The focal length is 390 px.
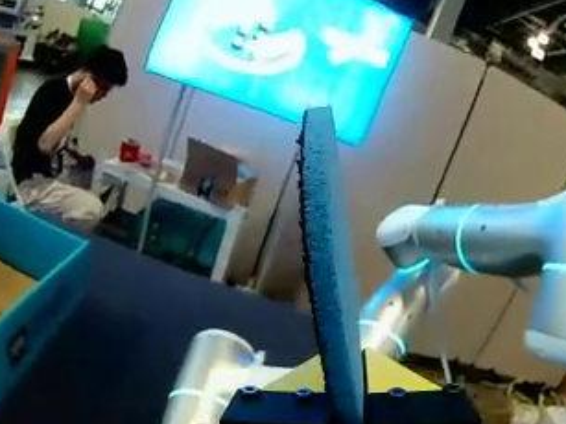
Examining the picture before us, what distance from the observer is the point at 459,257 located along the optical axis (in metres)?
0.484

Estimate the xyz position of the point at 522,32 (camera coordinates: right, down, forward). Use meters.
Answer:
(4.558, -3.574, 5.982)

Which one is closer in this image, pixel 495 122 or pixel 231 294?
pixel 231 294

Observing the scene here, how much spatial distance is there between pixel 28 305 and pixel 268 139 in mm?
1705

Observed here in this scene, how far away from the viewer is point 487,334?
2.256 m

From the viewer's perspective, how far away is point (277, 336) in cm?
89.7

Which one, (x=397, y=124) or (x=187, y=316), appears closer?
(x=187, y=316)

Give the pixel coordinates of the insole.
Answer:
(329, 247)

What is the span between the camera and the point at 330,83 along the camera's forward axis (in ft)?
5.342

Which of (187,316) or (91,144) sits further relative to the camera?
(91,144)

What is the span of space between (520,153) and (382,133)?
833 millimetres

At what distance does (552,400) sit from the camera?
6.832 ft

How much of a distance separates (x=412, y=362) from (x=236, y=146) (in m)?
1.747

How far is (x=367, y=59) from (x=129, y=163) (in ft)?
4.085

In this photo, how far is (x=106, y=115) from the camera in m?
2.245

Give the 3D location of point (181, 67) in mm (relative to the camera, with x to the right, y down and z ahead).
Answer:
(-453, -608, 1558)

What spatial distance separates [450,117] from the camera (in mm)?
1919

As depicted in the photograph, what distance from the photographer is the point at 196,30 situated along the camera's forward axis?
4.954 ft
